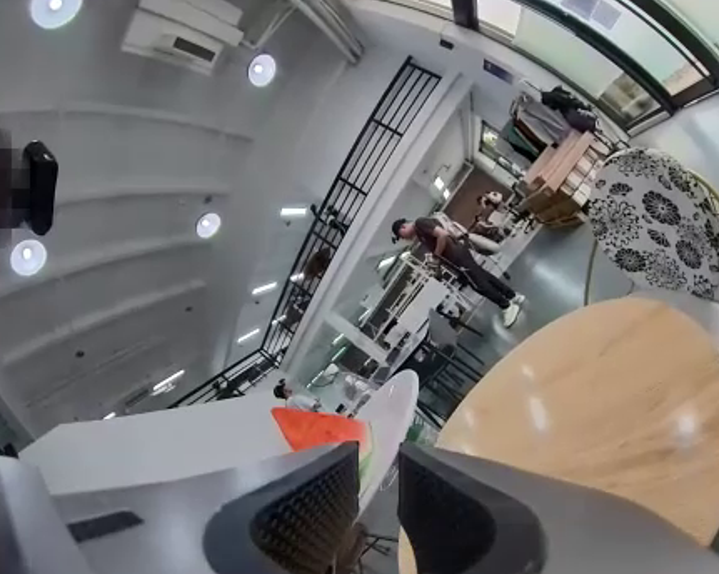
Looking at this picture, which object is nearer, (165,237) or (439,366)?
(439,366)

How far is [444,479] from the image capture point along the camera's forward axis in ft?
0.207

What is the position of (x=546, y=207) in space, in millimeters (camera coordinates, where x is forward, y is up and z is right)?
(2577, 1025, 2216)

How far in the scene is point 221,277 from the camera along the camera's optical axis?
557.6 centimetres

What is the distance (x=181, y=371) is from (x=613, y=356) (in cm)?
787.1

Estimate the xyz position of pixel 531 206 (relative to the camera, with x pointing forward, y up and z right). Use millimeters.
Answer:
(2901, 1137, 2236)

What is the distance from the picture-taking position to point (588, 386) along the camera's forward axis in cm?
25.3

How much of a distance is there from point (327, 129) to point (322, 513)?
17.843 ft

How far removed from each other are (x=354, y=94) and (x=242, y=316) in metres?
5.610

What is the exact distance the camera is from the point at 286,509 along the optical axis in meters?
0.055

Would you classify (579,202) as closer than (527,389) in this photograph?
No

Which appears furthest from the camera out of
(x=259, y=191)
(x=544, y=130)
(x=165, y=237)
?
(x=259, y=191)

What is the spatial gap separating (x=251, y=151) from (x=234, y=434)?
16.356 feet

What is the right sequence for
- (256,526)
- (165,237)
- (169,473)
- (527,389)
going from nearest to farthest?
(256,526), (527,389), (169,473), (165,237)

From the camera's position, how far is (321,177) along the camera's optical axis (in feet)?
16.040

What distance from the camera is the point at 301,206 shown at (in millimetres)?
5261

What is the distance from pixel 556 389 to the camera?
0.308 meters

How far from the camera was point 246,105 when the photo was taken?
3.936m

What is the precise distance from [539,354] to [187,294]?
6.449 m

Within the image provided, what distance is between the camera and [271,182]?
16.214 feet

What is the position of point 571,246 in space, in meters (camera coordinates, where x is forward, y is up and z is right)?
(2.163, 0.500, 2.200)

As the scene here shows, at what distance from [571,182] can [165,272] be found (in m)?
6.598

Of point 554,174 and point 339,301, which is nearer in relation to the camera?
point 554,174
